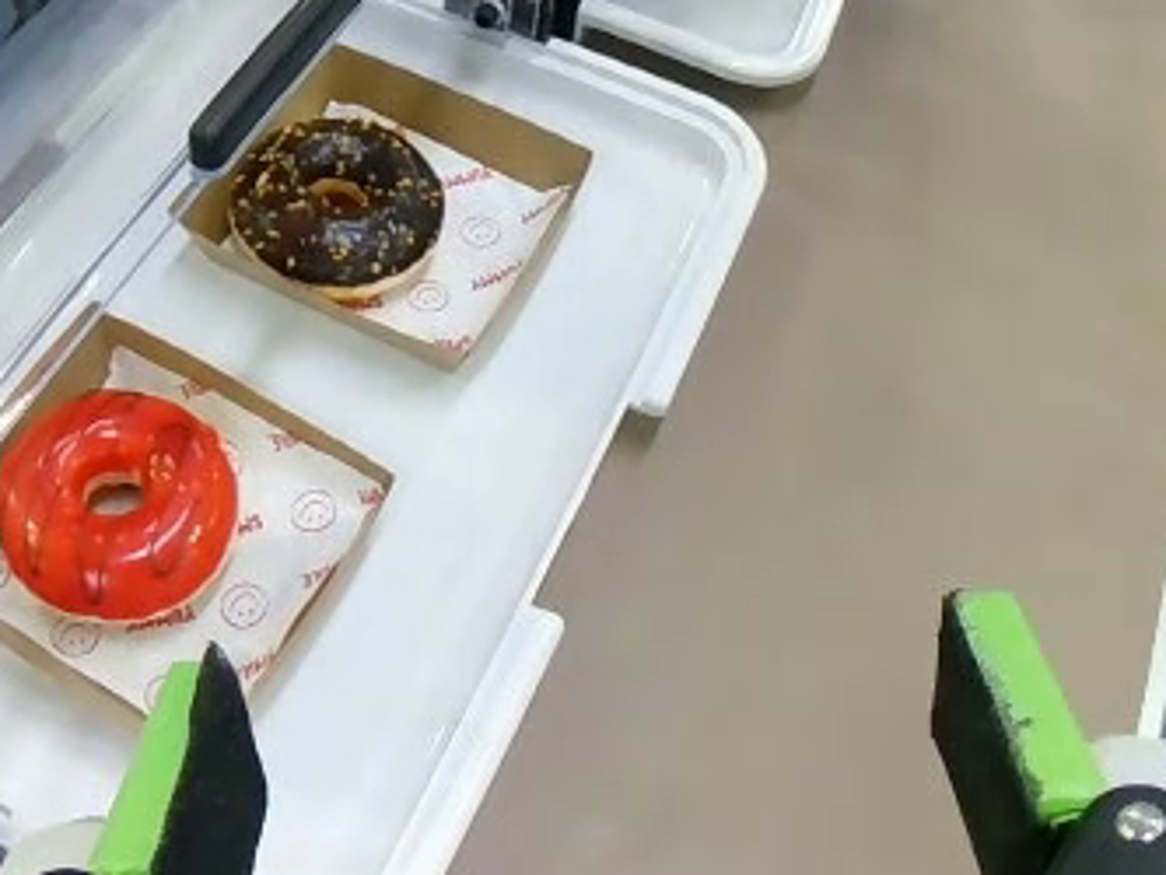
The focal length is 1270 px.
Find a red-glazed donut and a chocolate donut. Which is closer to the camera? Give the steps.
Red-glazed donut: pixel (124, 568), depth ≈ 42.5 cm
Chocolate donut: pixel (334, 201), depth ≈ 54.2 cm
Comparison: 42.5 < 54.2
Closer: red-glazed donut
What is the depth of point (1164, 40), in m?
0.737
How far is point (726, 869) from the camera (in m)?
0.423
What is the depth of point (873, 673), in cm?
47.4
